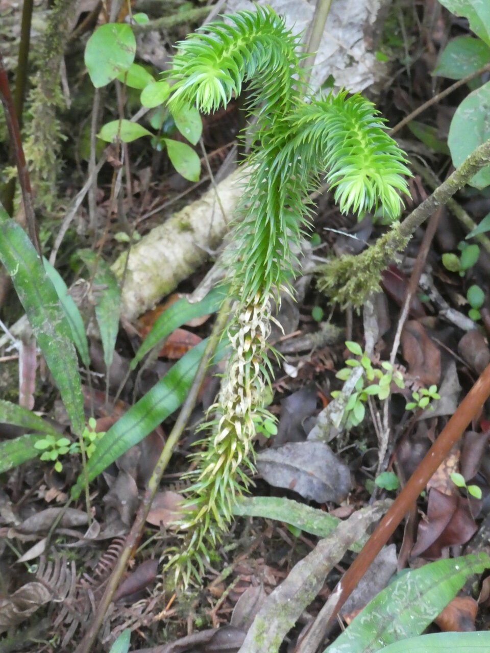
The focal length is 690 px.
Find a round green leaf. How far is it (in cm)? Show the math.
Pixel: (109, 53)
Edges: (93, 85), (123, 24)
Size in pixels = √((123 − 93)² + (85 − 24)²) = 68 px
Physical size ≈ 4.0 cm
Distance from the camera = focal length × physical size ÷ size in pixels = 690 × 4.0 ÷ 68 = 40.6 cm
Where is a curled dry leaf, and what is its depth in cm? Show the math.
Pixel: (306, 471)
Edges: (256, 456), (351, 484)
Size in pixels = √((351 − 256)² + (484 − 456)²) = 99 px
Physical size ≈ 6.2 cm
Distance from the camera = focal length × physical size ÷ size in pixels = 690 × 6.2 ÷ 99 = 43.2 cm
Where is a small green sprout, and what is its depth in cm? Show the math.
Pixel: (361, 385)
Edges: (347, 429), (370, 359)
Size in pixels = √((370 − 347)² + (429 − 359)²) = 74 px
Physical size ≈ 4.8 cm
Distance from the camera = focal length × physical size ÷ size in pixels = 690 × 4.8 ÷ 74 = 44.8 cm
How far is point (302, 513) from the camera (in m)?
0.420
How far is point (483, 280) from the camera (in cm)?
50.0
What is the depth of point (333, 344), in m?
0.497
